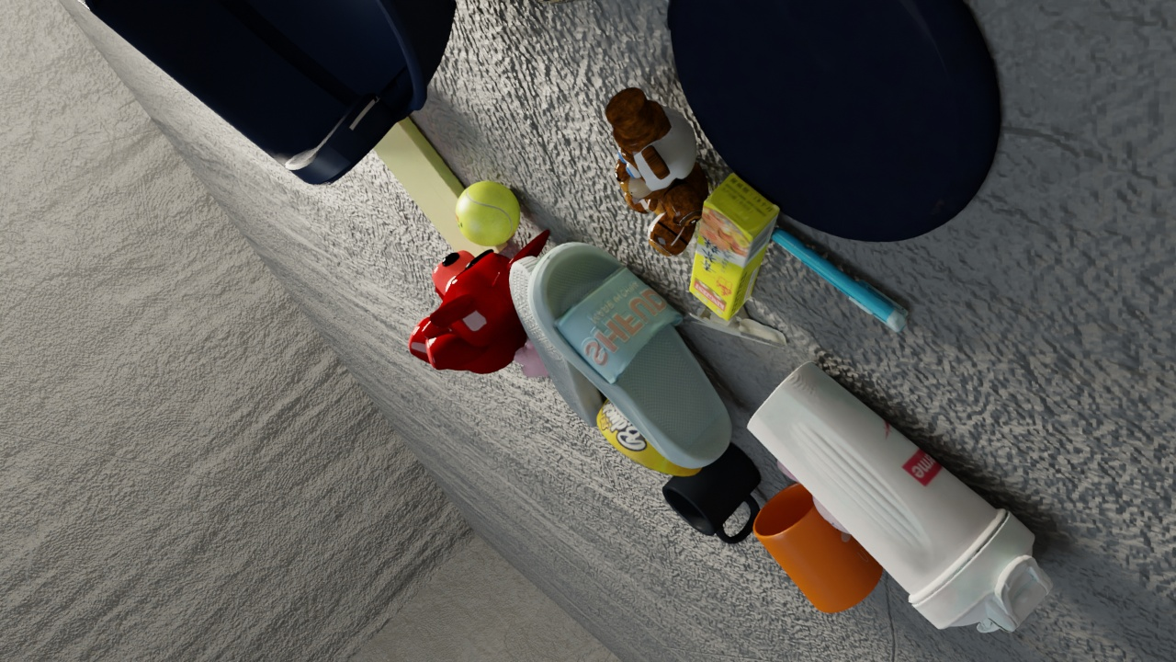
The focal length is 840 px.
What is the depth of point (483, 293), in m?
0.855
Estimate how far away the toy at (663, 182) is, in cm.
56.3
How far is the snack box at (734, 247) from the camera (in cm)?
59.0
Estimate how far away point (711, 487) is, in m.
0.858
